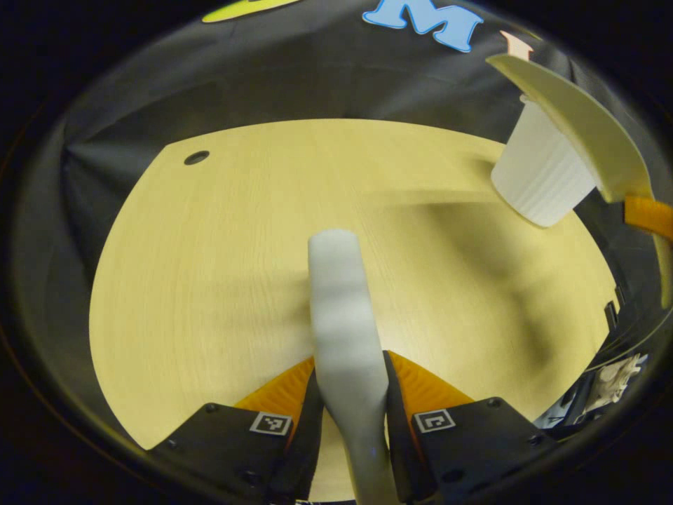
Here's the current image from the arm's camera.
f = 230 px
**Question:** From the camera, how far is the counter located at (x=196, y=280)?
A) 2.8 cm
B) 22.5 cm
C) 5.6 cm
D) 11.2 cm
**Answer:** B) 22.5 cm

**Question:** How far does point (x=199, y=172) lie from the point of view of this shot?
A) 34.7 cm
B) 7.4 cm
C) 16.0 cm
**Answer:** A) 34.7 cm

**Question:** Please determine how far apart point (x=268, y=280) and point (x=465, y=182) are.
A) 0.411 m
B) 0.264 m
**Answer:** A) 0.411 m

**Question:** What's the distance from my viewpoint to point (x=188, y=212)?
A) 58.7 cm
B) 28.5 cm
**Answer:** B) 28.5 cm

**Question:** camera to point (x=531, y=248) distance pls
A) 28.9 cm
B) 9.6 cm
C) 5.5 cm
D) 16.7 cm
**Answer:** A) 28.9 cm

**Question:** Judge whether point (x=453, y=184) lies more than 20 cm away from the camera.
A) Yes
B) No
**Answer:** A) Yes

